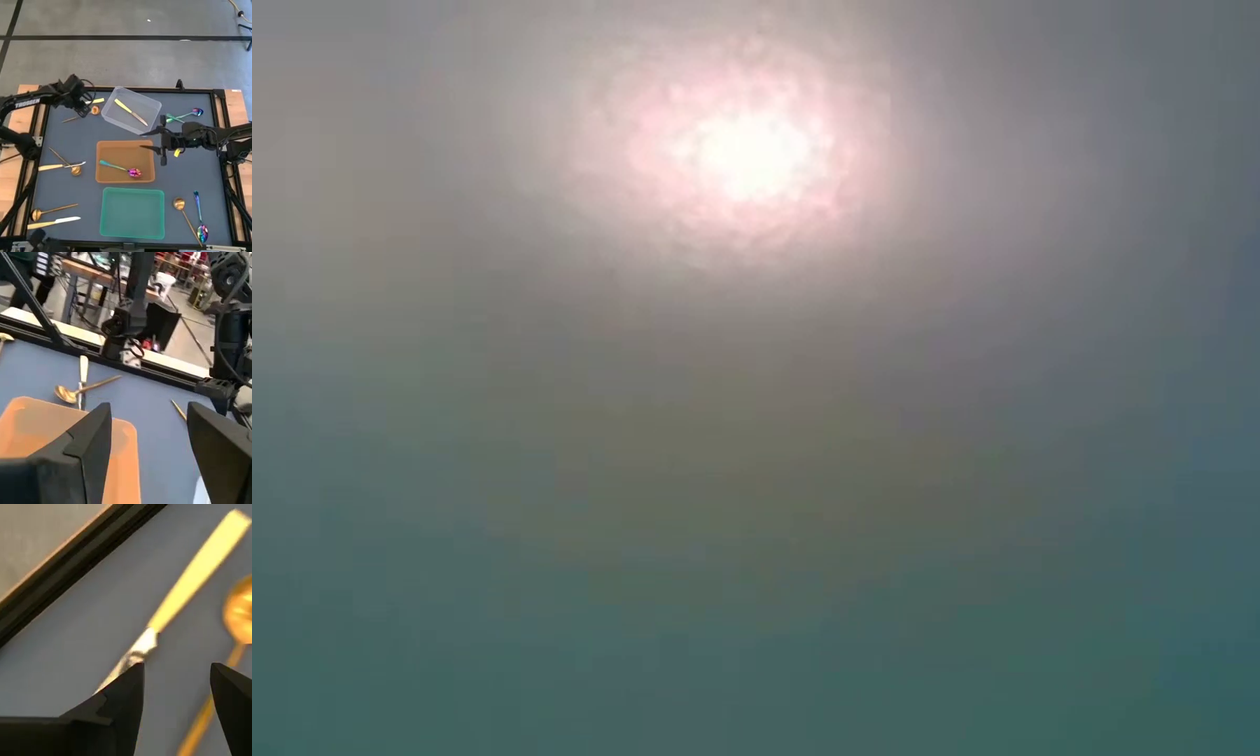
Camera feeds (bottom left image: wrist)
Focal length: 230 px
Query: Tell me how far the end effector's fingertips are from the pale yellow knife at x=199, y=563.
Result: 10.3 cm.
